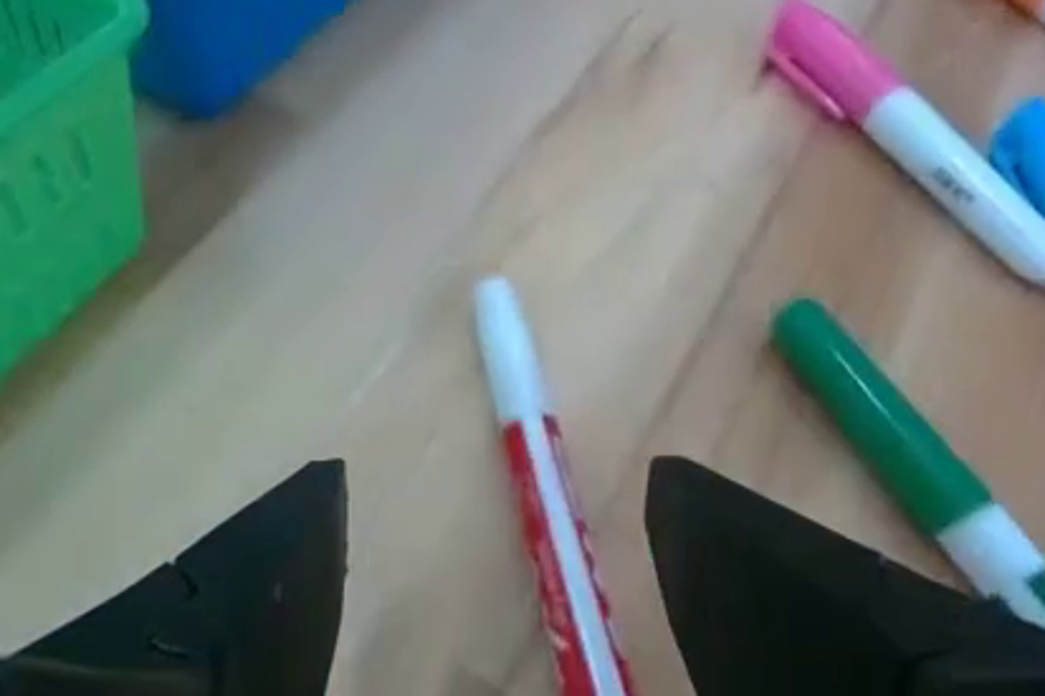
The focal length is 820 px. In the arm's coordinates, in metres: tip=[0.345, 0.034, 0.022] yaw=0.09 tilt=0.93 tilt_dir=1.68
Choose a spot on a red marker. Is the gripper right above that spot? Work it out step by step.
Red marker: at (550, 515)
Spot straight below the gripper: (498, 577)
Gap right in the image ~ 0.009 m
Gap up in the image ~ 0.007 m
Image right, in the arm's axes = (cos(yaw), sin(yaw)) = (cos(0.09), sin(0.09)) = (0.996, 0.090)
Image up, in the arm's axes = (-sin(yaw), cos(yaw)) = (-0.090, 0.996)
Move = gap right * image right + gap up * image up = 0.009 * (0.996, 0.090) + 0.007 * (-0.090, 0.996) = (0.008, 0.008) m
Goal = tip + move = (0.345, 0.034) + (0.008, 0.008) = (0.353, 0.042) m
Length of the move = sqrt(0.008**2 + 0.008**2) = 0.011 m
Lined up (within 0.02 m)? 0.011 < 0.02, so yes
